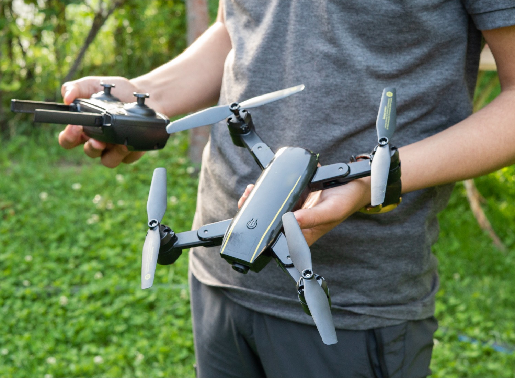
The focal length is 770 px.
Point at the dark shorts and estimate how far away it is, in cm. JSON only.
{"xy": [298, 344], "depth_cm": 82.8}
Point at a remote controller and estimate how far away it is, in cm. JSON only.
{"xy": [105, 118], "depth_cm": 83.7}
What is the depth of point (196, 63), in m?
0.945
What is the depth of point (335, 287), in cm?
83.0
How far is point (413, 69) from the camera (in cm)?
80.3
